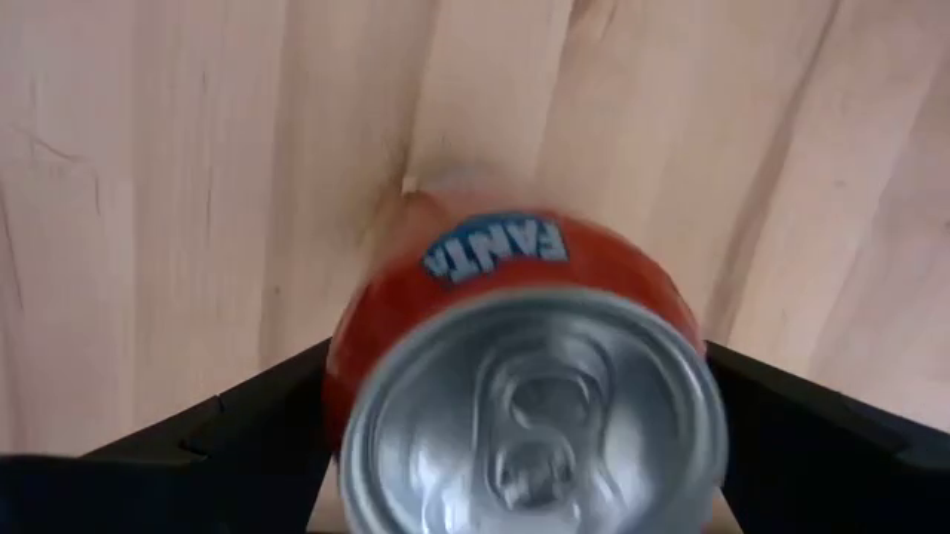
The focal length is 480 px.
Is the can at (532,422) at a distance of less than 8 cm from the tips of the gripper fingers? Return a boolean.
True
